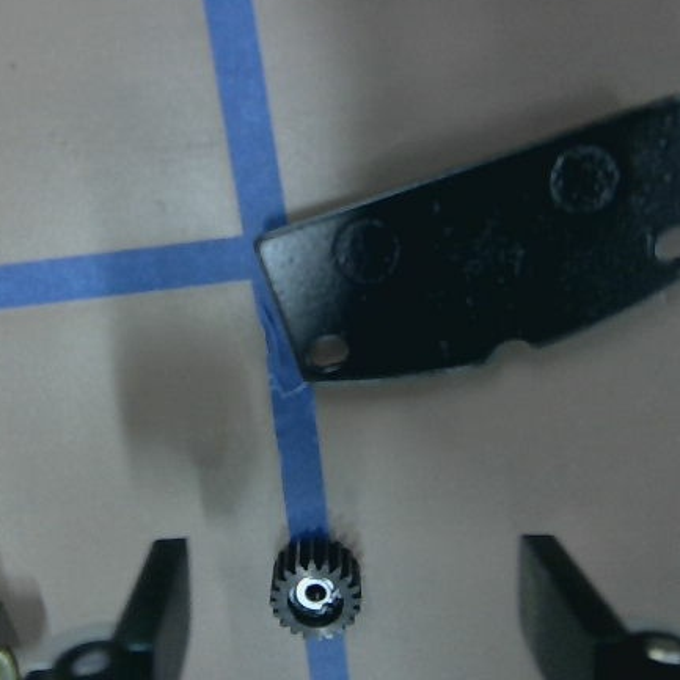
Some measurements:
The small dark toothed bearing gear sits 14 millimetres from the gripper's fingertips.
